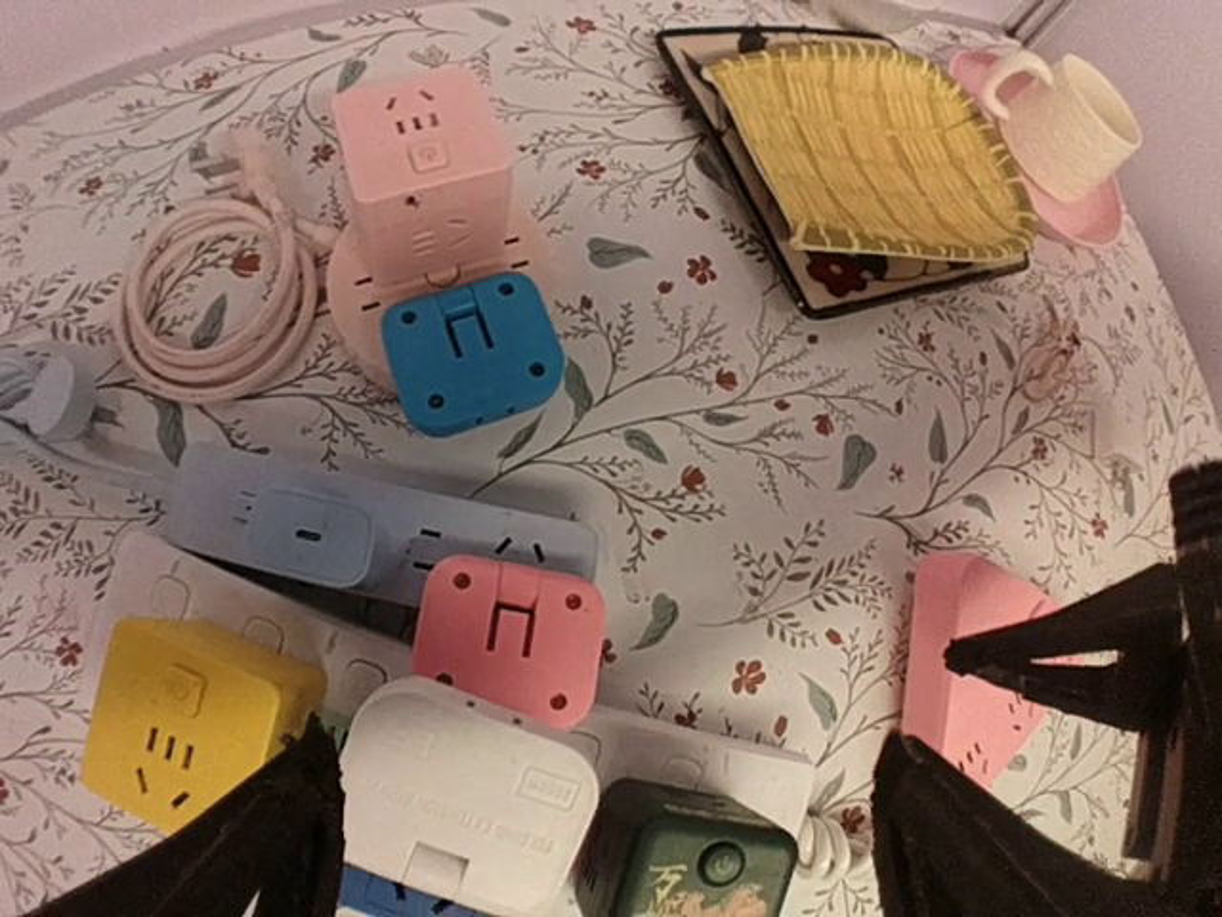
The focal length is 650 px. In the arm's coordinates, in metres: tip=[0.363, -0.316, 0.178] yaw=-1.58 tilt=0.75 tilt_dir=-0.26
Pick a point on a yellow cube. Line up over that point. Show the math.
Yellow cube: at (197, 705)
Spot straight below the gripper: (551, 724)
Error right in the image ≈ -0.100 m
Error up in the image ≈ -0.005 m (as if seen from straight overhead; perspective puts the point's pixel above the landing spot)
Image right, in the arm's axes = (cos(yaw), sin(yaw)) = (cos(-1.58), sin(-1.58)) = (-0.009, -1.000)
Image up, in the arm's axes = (-sin(yaw), cos(yaw)) = (1.000, -0.009)
Move = error right × image right + error up × image up = -0.100 × (-0.009, -1.000) + (-0.005) × (1.000, -0.009) = (-0.004, 0.100) m
Goal = tip + move = (0.363, -0.316) + (-0.004, 0.100) = (0.359, -0.216) m
Length of the move = √((-0.004)² + 0.100²) = 0.100 m
Already lined up (within 0.02 m)? 0.100 ≥ 0.02, so no
